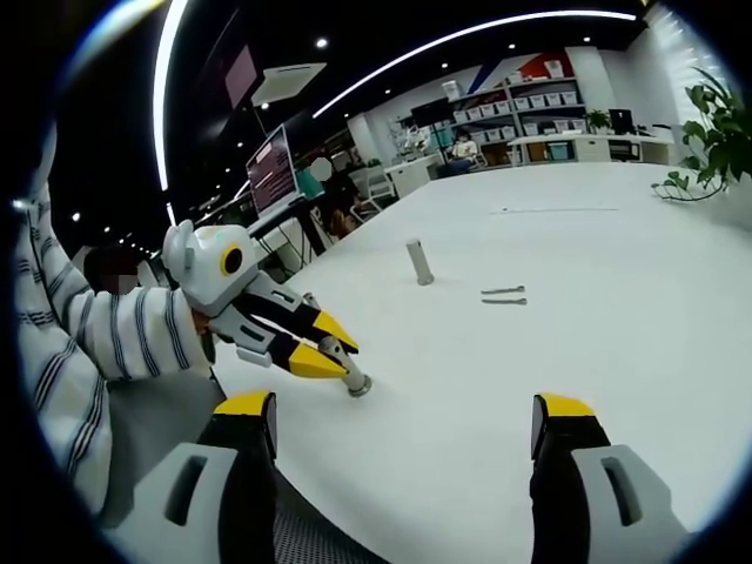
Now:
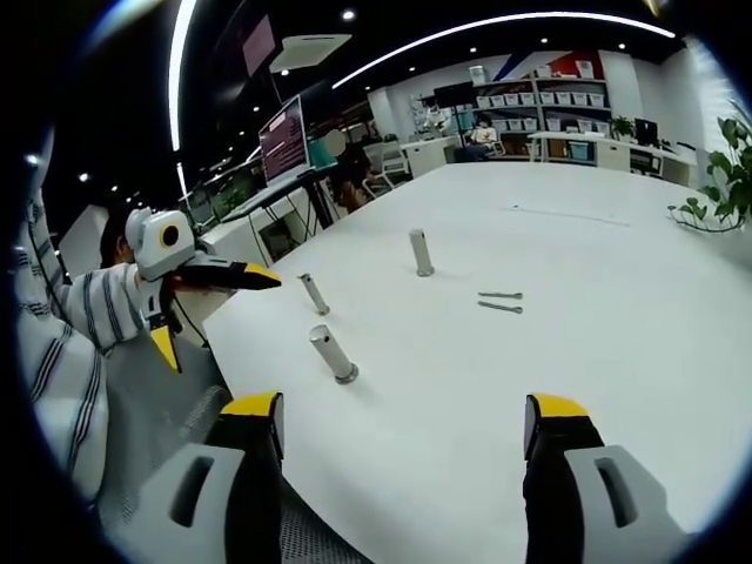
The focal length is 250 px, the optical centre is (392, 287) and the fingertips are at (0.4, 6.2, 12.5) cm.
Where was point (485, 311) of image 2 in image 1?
[489, 309]
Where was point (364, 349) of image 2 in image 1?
[375, 360]
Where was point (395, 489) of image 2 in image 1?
[402, 496]
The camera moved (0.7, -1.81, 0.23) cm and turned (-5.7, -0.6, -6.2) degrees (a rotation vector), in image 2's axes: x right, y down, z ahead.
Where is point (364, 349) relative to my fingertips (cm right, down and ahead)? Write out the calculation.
Match in image 1: (375, 360)
Lens distortion: small
With the camera's turn undone = (375, 360) rotated by (5.7, 0.6, 6.2) degrees = (372, 332)
Shift in y = 332 − 349 = -17 px
Pixels from centre = 332 − 287 = 45 px
Depth = (focal length × move down − pixels from centre × move ahead) / shift = (250 × (-1.81) − 45 × 0.23) / (-17) = (-452.5 − 10.35) / (-17) = -462.85 / (-17) = 27.2 cm
Right of the camera ≈ -3.1 cm
Down from the camera ≈ 6.9 cm
From the fingertips = (right, down, depth) − fingertips = (-3.1, 6.9, 27.2) − (0.4, 6.2, 12.5) = (-3.5, 0.7, 14.7) cm
Between the fingers? no
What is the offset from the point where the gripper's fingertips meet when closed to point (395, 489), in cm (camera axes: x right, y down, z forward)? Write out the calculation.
Match in image 1: (402, 496)
Lens distortion: too large to triangulate
Depth ≈ 13.6 cm
Right of the camera ≈ 0.2 cm
Down from the camera ≈ 14.5 cm
From the fingertips = (right, down, depth) − fingertips = (0.2, 14.5, 13.6) − (0.4, 6.2, 12.5) = (-0.2, 8.3, 1.1) cm
Between the fingers? no
